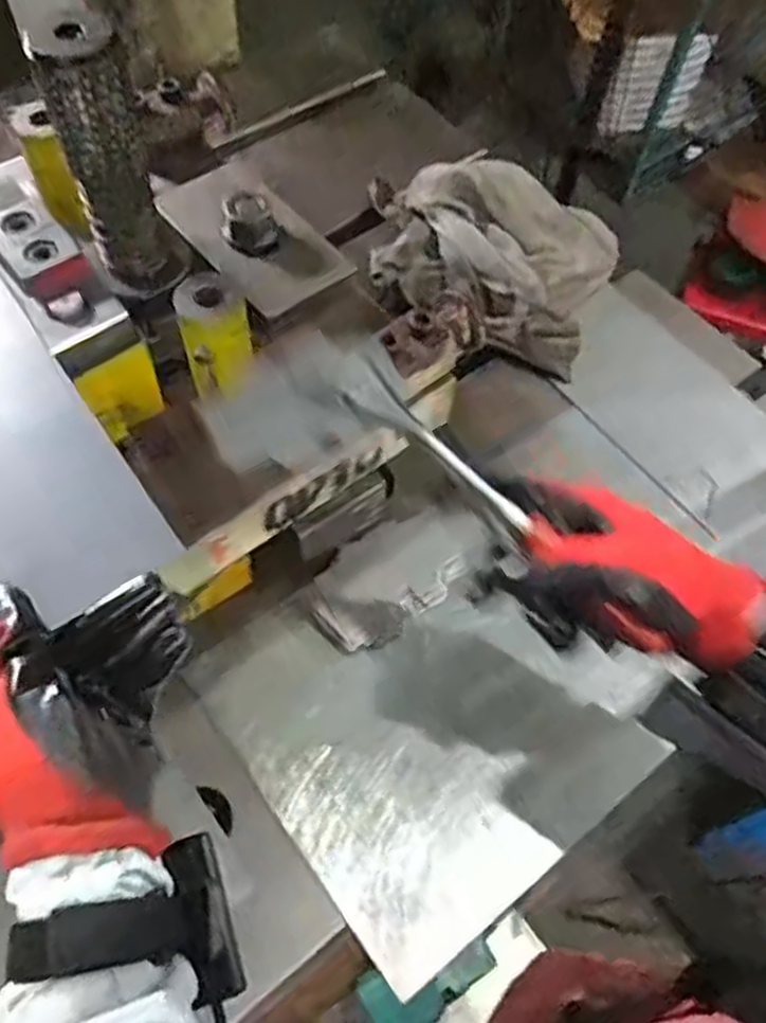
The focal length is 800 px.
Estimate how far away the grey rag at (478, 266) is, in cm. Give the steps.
Opposite edges: (367, 262), (618, 262)
True size ≈ 23.6 cm
Size in the image = 618 - 367 = 251 px
Distance from the camera = focal length · true size / size in the image = 800 · 23.6 / 251 = 75.2 cm
